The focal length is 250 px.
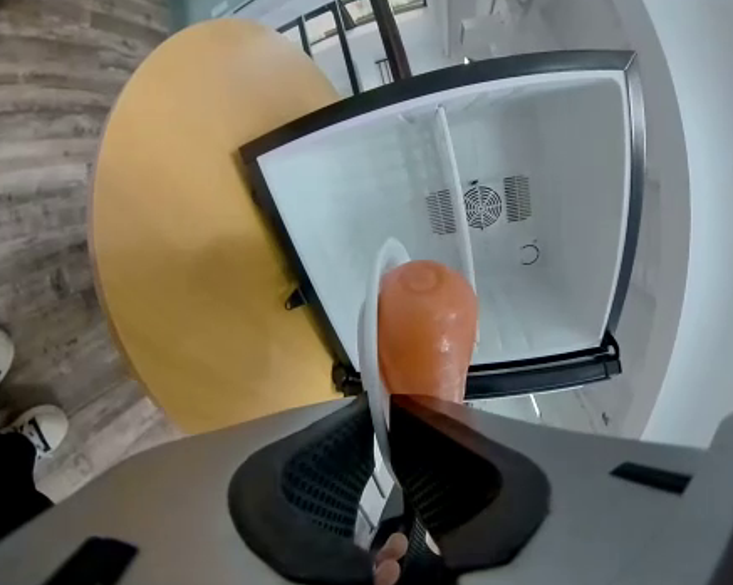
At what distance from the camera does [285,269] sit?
369 mm

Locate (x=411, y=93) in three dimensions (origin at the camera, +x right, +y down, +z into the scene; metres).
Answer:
(0.041, -0.187, 0.194)

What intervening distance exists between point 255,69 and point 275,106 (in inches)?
2.81

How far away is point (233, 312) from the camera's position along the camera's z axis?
27.8 cm

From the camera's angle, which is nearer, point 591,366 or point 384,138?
point 591,366

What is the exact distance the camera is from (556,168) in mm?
315

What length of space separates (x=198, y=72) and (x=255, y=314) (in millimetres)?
317

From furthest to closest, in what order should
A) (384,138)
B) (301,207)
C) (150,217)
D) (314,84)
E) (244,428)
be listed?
(314,84) > (384,138) > (301,207) > (150,217) > (244,428)

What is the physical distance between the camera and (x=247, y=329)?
11.60 inches

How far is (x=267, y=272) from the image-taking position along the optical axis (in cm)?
33.6

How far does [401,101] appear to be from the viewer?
0.20m

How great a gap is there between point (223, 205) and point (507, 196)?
0.45 m

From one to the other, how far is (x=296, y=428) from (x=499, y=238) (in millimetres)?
488

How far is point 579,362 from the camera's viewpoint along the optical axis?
30.9 centimetres

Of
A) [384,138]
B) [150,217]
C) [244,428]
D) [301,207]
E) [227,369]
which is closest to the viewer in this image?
[244,428]

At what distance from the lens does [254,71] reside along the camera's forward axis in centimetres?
30.4

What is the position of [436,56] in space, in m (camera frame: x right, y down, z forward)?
(1.044, -3.630, 2.862)

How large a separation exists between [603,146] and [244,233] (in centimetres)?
44.5

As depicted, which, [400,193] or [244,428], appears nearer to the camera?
[244,428]

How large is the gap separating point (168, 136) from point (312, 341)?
13.54 inches

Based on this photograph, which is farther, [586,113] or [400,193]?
[400,193]

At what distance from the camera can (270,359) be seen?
0.32 metres

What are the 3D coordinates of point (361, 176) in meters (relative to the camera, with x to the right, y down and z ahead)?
(-0.011, -0.215, 0.442)
